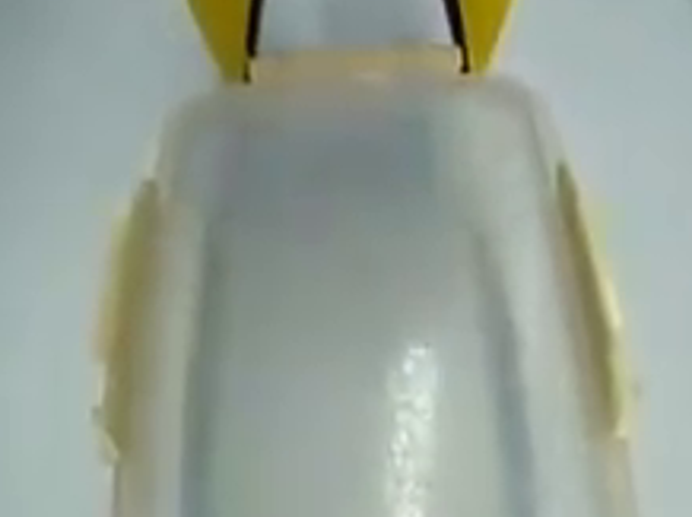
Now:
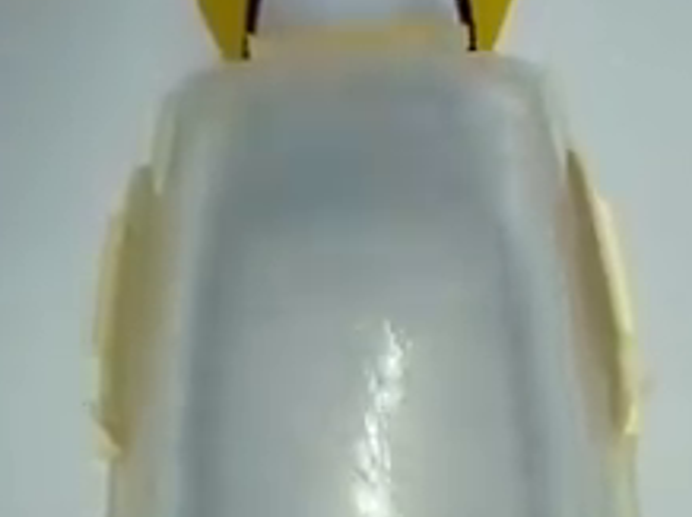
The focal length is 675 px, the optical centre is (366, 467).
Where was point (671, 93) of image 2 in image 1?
out of view
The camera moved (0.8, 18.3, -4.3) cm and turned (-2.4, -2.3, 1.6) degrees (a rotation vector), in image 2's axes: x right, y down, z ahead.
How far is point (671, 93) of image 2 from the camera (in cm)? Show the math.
Same point in image 1: out of view, so can't triangulate
Estimated depth ≈ 25.2 cm
